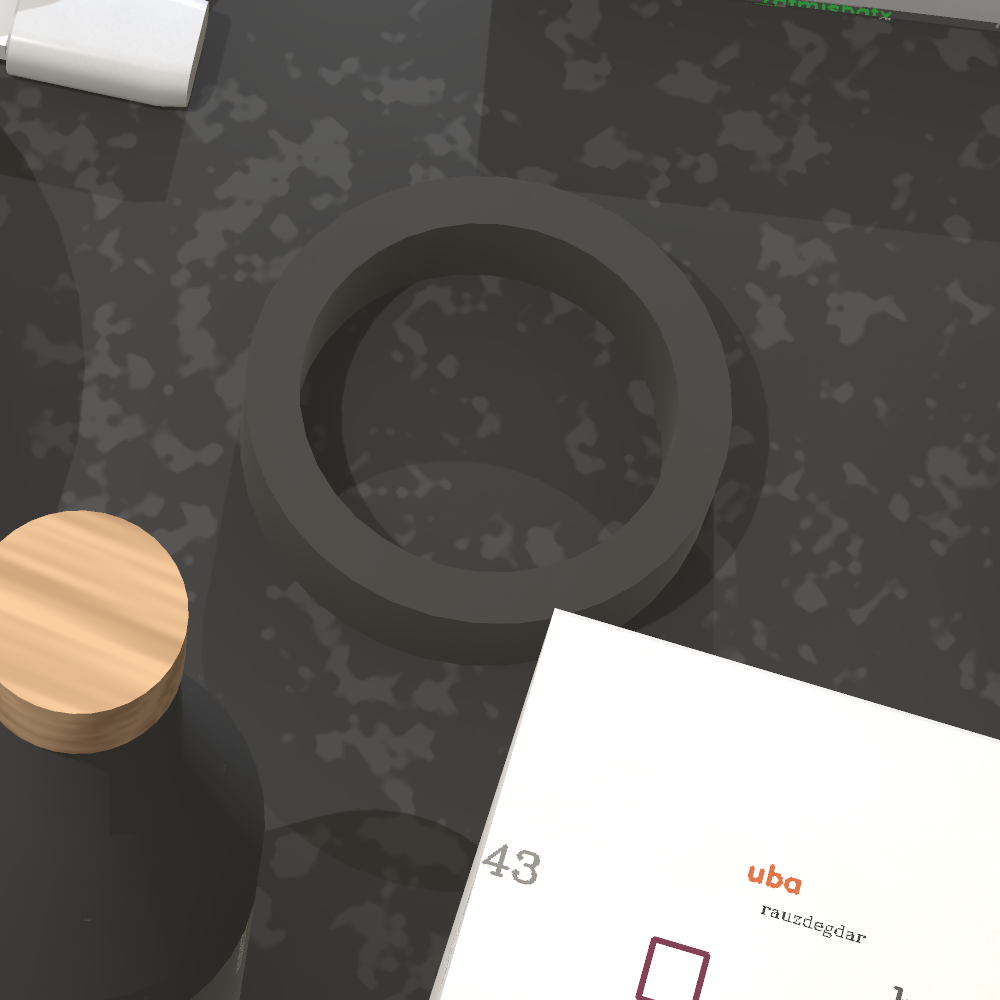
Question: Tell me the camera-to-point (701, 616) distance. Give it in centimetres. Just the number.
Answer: 81.2

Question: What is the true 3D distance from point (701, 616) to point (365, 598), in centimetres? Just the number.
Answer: 7.2

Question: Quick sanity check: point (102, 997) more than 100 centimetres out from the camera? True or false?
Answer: False

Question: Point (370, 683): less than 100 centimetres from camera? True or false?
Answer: True

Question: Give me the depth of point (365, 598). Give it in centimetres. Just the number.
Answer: 78.6

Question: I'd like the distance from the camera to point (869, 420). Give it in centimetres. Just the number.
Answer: 83.2

